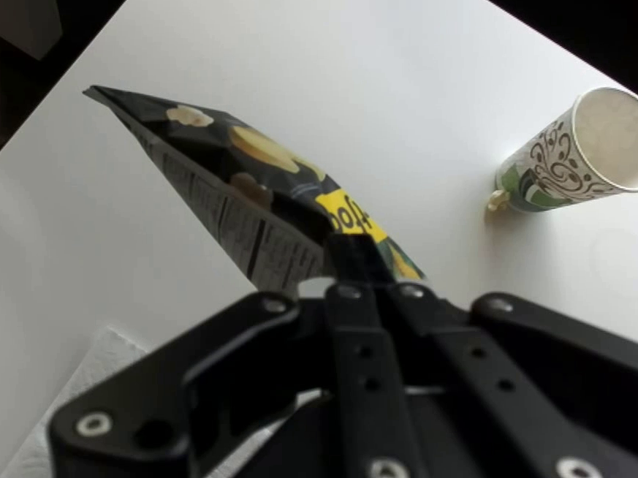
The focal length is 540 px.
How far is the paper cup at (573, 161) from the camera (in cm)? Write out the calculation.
Real size ≈ 7.6 cm
Edge pixels: (564, 113), (582, 201)
Apparent size = √((582 − 564)² + (201 − 113)²) = 90 px
Depth = focal length × real size / apparent size = 540 × 7.6 / 90 = 45.6 cm
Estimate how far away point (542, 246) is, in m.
0.516
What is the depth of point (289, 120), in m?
0.496
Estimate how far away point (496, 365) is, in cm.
9.4
